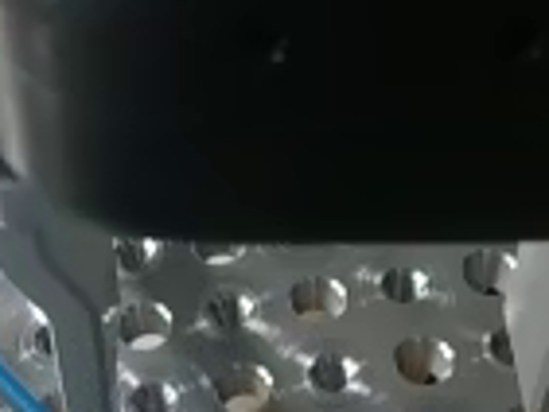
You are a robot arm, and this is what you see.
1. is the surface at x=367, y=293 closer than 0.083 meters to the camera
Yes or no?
No.
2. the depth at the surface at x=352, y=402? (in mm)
174
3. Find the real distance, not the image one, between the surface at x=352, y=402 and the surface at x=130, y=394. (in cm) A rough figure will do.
3
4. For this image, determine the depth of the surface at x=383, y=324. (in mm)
182
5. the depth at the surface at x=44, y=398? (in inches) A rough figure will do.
7
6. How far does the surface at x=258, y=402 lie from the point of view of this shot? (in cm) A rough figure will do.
18
